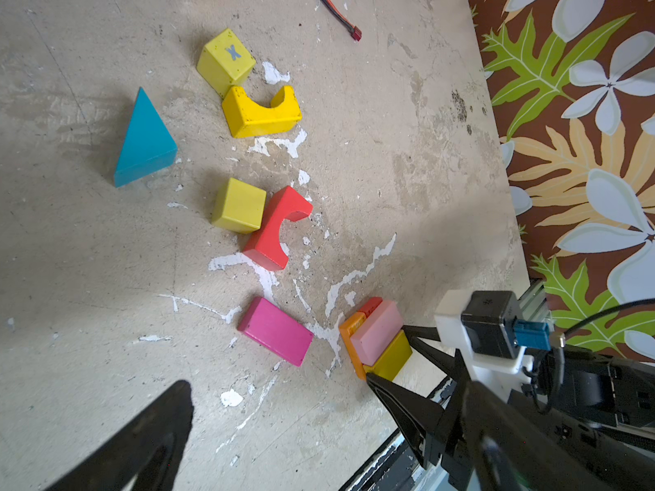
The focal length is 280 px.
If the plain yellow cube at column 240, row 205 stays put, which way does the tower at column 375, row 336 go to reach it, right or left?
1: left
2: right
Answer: 1: left
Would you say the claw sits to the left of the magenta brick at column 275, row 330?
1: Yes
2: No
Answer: 2: No
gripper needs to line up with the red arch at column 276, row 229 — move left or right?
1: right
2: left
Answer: 2: left
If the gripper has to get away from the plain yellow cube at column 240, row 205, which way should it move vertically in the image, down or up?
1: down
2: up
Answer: 1: down
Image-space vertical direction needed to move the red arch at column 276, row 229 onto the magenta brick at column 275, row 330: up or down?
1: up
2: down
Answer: 2: down
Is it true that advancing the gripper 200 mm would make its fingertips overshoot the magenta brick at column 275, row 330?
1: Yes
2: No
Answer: 1: Yes
